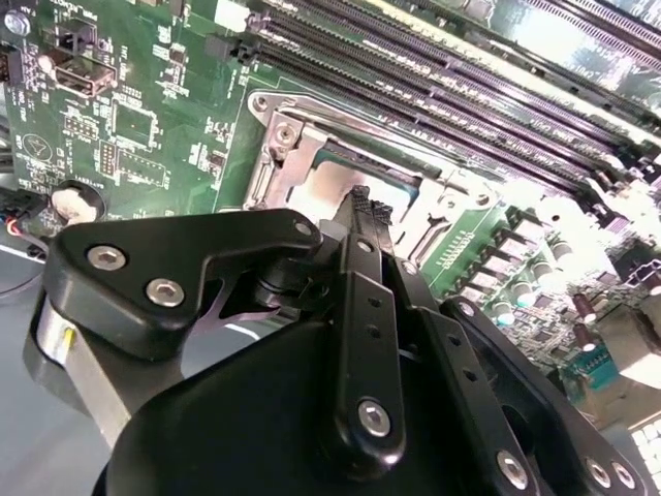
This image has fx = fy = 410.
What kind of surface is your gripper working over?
A green computer circuit board

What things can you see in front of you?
I can see a green circuit board, a square chip in a metal frame, long dark slots, a round coin-like battery, some wires and my black gripper.

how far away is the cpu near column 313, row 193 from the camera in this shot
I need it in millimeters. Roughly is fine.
165mm

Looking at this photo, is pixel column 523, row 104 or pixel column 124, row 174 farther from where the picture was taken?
Pixel column 124, row 174

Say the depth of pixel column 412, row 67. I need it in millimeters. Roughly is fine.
134mm

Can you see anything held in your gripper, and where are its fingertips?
I can't see anything held, and my fingertips are close together over the metal-framed square chip.

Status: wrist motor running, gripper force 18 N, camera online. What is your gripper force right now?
18 N

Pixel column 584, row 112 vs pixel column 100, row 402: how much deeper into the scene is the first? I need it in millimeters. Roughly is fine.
70mm

